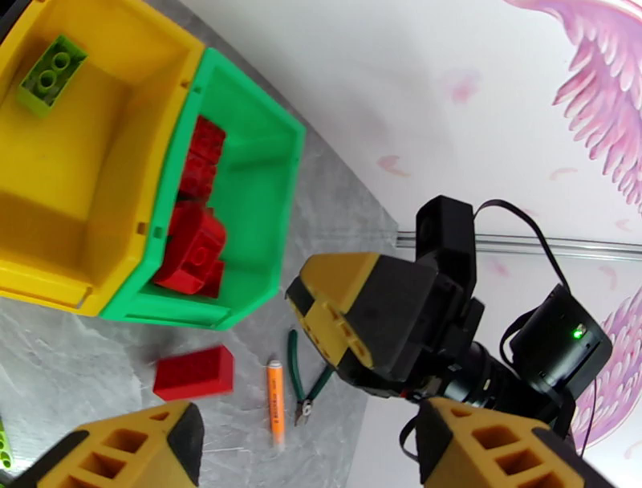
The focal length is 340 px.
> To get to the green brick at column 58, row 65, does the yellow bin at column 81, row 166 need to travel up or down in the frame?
up
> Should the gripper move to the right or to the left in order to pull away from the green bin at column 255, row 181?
right
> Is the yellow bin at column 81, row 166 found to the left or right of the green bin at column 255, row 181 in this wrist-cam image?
left
